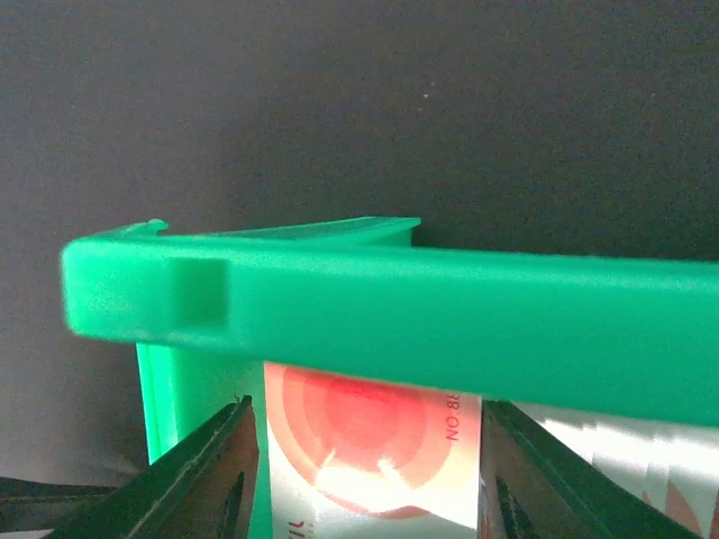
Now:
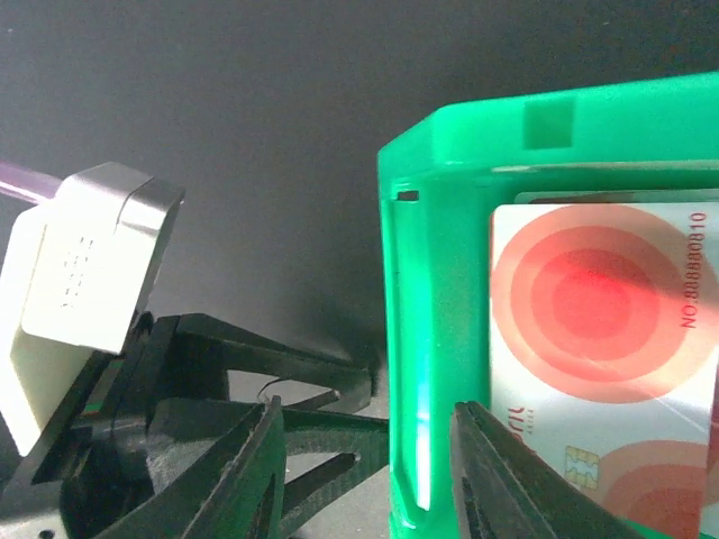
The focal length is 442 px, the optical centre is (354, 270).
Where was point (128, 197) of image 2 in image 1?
moved
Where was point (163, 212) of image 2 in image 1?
moved
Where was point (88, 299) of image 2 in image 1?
out of view
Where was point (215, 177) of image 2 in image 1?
out of view
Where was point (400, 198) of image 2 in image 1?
moved
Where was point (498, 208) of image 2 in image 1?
moved
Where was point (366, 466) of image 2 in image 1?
out of view
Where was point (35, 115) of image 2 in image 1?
out of view
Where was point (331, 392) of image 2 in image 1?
hidden
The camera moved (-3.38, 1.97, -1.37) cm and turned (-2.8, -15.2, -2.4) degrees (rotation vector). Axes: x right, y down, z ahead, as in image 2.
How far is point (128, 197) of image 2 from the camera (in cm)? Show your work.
Match in image 1: it moved, so can't triangulate
Depth by eye ≈ 10.8 cm
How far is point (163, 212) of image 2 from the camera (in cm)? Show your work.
Match in image 1: it moved, so can't triangulate
Depth by eye ≈ 11.0 cm
